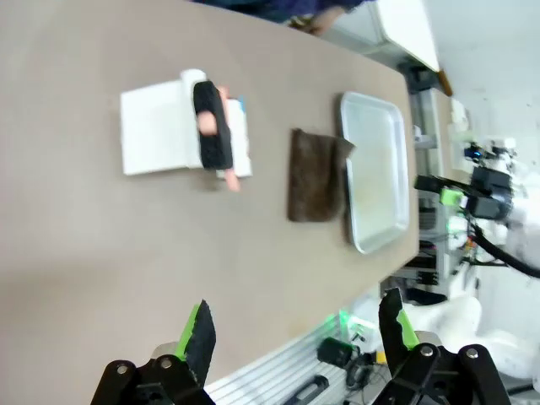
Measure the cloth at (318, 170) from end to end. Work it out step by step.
Physical size ≈ 16.1 cm
Endpoints: (312, 221), (323, 135)
Size in pixels = √((323 - 312)² + (221 - 135)²) = 87 px
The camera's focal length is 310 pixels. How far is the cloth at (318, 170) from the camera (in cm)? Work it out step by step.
Distance = focal length × physical size / size in pixels = 310 × 16.1 / 87 = 57.4 cm
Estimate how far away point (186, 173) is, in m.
0.40
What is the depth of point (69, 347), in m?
0.29
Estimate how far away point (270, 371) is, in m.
0.69
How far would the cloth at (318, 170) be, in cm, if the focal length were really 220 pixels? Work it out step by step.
Distance = focal length × physical size / size in pixels = 220 × 16.1 / 87 = 40.7 cm
